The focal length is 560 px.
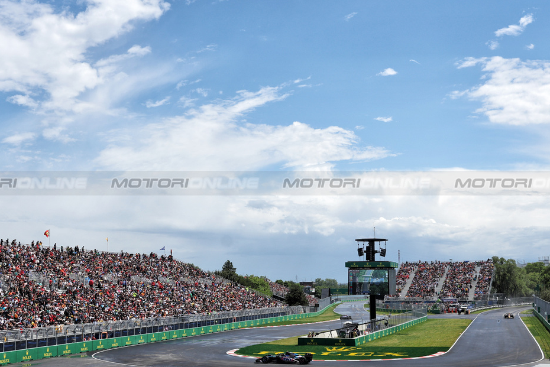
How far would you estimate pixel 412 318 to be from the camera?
74.9 meters

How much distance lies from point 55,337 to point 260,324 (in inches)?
1404

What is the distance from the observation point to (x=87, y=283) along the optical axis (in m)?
53.9

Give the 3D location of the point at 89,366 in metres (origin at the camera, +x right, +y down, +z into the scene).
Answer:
(-11.72, 11.56, 35.26)

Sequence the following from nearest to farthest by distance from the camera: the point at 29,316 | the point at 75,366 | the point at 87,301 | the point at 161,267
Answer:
the point at 75,366
the point at 29,316
the point at 87,301
the point at 161,267

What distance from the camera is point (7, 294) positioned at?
140ft

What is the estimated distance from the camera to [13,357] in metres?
36.2

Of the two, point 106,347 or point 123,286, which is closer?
point 106,347

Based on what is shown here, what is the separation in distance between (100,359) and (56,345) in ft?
12.0

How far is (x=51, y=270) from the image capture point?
51435 mm

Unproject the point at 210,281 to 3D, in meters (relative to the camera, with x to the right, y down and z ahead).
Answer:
(-8.87, 13.46, 76.75)

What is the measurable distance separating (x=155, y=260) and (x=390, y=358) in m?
39.8

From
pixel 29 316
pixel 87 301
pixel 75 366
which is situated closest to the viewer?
pixel 75 366

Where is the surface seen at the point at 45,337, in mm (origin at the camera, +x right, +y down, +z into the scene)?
(-16056, 10793, 39065)

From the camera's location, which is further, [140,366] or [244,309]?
[244,309]

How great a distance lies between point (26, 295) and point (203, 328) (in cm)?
1999

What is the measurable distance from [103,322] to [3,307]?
309 inches

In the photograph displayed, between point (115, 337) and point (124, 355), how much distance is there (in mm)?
5400

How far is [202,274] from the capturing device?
255 feet

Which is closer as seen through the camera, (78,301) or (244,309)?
(78,301)

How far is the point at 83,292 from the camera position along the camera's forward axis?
51366mm

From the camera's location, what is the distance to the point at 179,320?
55.8m

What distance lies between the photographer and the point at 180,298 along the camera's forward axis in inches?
2556
